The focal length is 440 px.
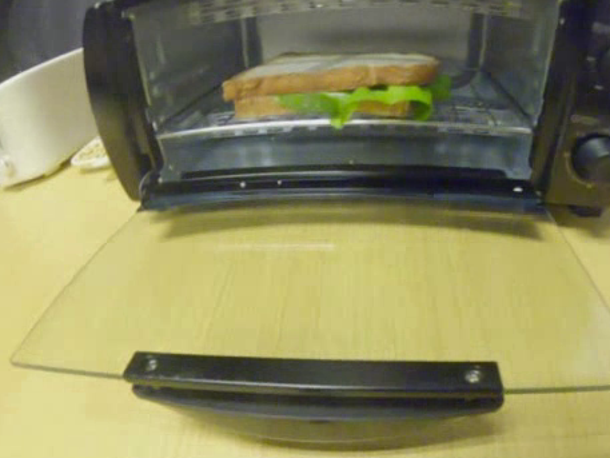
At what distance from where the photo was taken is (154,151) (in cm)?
27.8

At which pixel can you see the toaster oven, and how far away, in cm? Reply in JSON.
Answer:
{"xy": [379, 84], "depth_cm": 23.6}

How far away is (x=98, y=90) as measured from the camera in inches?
9.50

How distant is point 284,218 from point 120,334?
0.433ft

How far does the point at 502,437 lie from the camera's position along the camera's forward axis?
14.6cm

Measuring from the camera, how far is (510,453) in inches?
5.49

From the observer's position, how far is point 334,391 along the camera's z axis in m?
0.13

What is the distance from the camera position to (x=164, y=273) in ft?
0.86

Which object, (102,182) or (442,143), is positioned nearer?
(442,143)

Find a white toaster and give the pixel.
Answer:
(30, 118)

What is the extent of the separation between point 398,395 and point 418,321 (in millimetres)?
80

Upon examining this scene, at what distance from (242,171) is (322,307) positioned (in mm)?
117

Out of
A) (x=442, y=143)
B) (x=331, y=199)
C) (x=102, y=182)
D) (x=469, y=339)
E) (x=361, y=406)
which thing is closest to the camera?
(x=361, y=406)

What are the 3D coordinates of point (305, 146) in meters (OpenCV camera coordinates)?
(-0.002, -0.060, 0.273)

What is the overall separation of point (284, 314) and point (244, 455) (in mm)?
85

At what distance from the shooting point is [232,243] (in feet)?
0.90

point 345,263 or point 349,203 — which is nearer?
point 345,263

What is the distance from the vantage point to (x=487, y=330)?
0.639 ft

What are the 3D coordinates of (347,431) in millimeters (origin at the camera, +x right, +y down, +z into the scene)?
(13, 85, 145)
